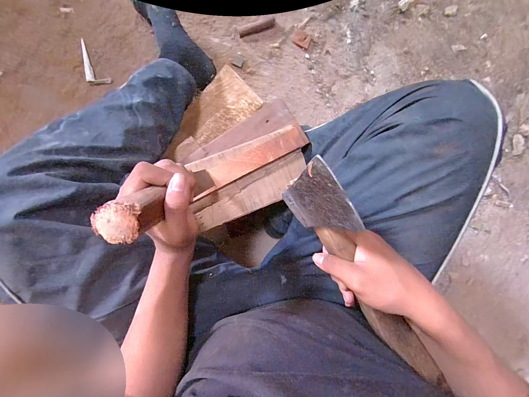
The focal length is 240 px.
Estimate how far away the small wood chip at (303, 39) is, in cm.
64.9
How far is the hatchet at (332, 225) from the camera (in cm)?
25.8
